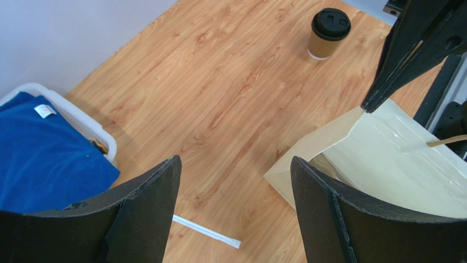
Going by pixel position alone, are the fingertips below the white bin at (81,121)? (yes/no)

Yes.

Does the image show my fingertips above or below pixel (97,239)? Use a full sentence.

In the image, the fingertips are above pixel (97,239).

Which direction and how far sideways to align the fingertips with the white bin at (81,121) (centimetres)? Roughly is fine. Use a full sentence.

The lateral move that lines the hand up with the white bin is 29 cm to the left.

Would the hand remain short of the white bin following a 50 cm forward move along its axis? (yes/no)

No.

